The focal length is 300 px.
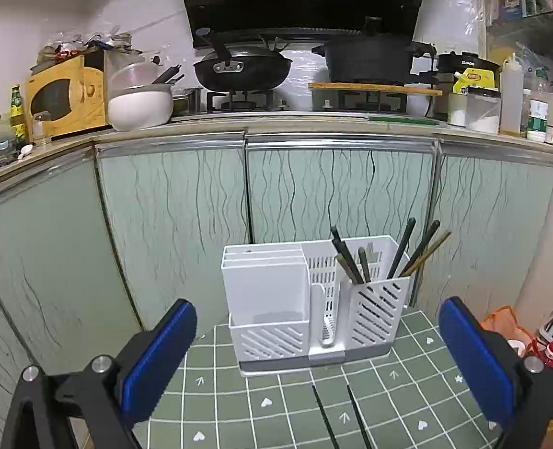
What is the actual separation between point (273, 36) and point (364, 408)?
1222 mm

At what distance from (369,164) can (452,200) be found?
0.770 ft

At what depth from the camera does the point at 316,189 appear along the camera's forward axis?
68.5 cm

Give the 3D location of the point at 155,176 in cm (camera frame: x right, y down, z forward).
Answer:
(-31.7, -12.2, 71.6)

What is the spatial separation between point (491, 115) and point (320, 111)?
47.6cm

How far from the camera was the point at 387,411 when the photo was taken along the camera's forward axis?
32.4 centimetres

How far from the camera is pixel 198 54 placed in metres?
1.093

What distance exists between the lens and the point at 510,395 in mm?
49

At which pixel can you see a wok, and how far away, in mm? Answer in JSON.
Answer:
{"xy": [242, 70], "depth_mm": 757}

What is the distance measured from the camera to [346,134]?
0.624m

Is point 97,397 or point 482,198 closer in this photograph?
point 97,397

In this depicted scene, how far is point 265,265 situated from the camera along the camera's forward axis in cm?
35.6

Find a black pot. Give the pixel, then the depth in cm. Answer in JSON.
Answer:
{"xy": [367, 58], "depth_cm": 73.7}

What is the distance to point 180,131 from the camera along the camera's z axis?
662 millimetres

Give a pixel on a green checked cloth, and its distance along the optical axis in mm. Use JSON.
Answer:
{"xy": [269, 431], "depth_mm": 316}

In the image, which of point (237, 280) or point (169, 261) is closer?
point (237, 280)

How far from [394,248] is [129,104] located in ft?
2.249

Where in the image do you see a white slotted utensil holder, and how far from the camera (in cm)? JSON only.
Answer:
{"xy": [314, 302], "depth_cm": 36.2}

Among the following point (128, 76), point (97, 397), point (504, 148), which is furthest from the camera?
point (128, 76)

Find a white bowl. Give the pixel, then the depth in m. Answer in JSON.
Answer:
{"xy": [139, 108], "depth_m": 0.649}

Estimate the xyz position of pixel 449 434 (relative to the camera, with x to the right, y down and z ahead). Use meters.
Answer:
(0.218, 0.285, 0.266)

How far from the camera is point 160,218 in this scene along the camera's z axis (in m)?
0.763
